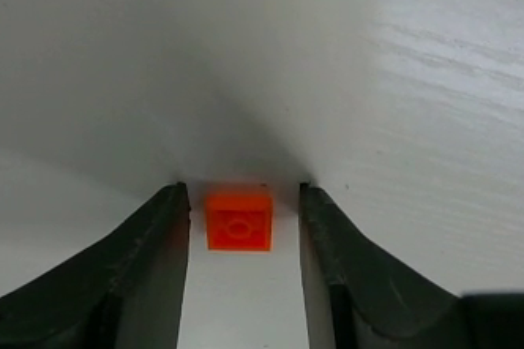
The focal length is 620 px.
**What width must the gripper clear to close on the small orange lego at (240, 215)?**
1.6 cm

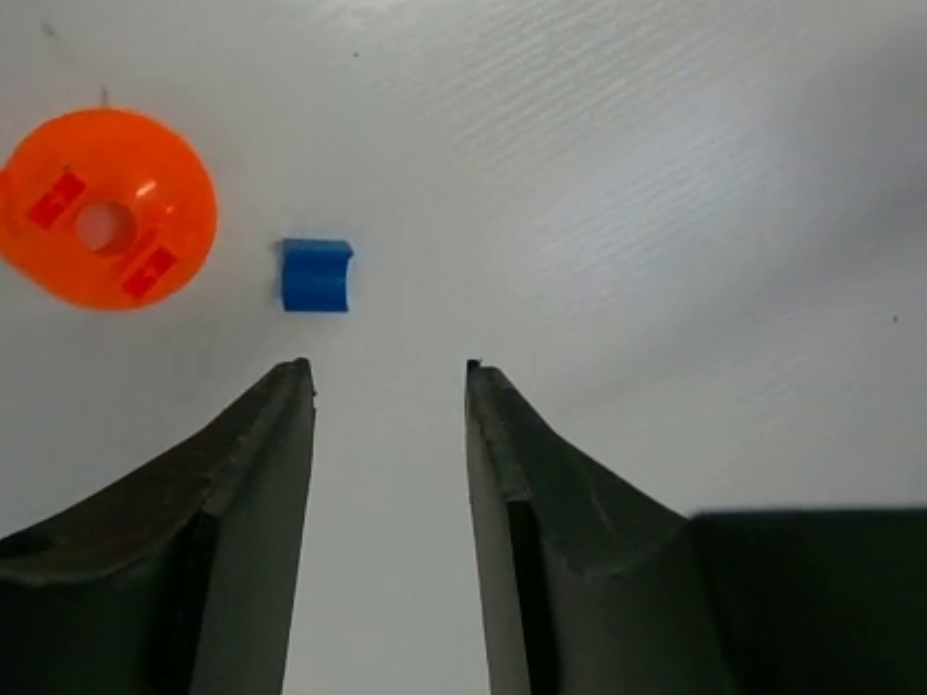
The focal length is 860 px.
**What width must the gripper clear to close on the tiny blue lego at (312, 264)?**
1.6 cm

